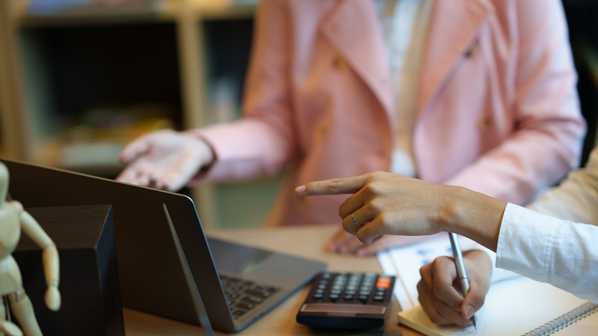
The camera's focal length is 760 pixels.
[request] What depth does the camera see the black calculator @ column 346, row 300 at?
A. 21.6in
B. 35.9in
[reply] B.
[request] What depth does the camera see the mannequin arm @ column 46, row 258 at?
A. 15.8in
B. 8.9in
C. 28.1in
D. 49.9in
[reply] C.
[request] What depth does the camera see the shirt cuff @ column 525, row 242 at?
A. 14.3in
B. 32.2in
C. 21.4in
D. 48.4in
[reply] B.
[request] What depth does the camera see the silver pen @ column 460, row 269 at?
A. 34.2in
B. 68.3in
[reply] A.
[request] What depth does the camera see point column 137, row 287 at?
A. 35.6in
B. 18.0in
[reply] A.
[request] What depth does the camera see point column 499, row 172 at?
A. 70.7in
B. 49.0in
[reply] B.
